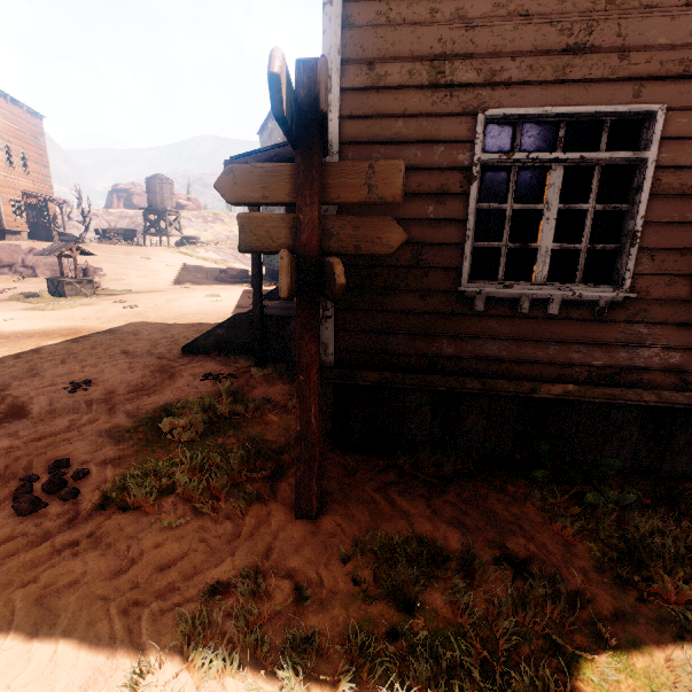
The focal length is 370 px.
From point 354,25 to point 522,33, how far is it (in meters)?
1.36

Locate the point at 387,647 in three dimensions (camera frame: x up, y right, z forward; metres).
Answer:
(-1.66, 0.23, 2.05)

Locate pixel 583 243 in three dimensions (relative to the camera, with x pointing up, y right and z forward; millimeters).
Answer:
(910, 2107, 3274)

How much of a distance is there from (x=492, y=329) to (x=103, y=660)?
3.59 meters

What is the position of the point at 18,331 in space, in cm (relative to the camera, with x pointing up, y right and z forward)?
(40, -847, 939)

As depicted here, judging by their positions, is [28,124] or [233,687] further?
[28,124]

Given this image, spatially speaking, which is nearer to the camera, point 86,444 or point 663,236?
point 663,236

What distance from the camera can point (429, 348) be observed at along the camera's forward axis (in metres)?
3.63

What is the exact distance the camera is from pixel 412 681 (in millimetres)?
1867

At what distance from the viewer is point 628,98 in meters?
2.92

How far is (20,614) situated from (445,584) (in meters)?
2.61

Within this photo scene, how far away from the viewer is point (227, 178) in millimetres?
2611

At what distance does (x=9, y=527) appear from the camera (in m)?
2.89

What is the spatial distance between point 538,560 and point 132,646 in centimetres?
263

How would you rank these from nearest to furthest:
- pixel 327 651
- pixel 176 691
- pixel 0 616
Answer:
1. pixel 176 691
2. pixel 327 651
3. pixel 0 616

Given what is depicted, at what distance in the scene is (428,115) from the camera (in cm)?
314

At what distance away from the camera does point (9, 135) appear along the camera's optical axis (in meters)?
28.4

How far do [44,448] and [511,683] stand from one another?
4766 mm

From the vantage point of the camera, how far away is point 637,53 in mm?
2853

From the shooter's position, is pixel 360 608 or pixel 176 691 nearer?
pixel 176 691

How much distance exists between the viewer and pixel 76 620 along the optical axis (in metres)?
2.15

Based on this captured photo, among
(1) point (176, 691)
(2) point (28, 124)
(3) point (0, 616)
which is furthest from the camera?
(2) point (28, 124)

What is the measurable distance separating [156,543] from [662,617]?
3.34 meters
